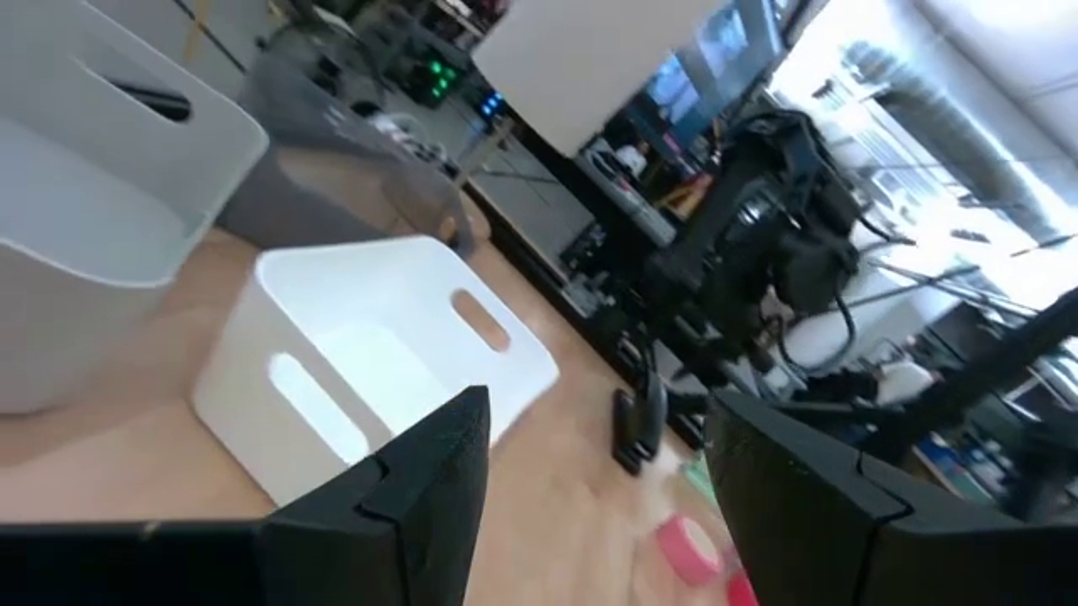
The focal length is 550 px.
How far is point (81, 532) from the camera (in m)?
0.035
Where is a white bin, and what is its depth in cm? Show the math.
Pixel: (349, 350)
Edges: (195, 402), (507, 309)
Apparent span = sqrt((507 - 195)^2 + (402 - 309)^2) = 326 px
True span ≈ 20.1 cm
Depth = focal length * true span / apparent span = 550 * 20.1 / 326 = 33.9 cm
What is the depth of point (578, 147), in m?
0.616
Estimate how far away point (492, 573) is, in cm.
32.0
